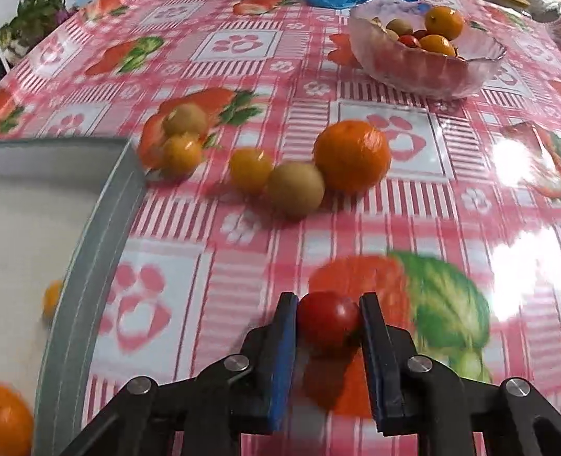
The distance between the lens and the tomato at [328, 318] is 112 mm.
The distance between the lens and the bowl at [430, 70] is 176 mm.
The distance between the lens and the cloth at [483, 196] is 163 mm.
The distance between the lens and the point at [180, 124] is 176 mm.
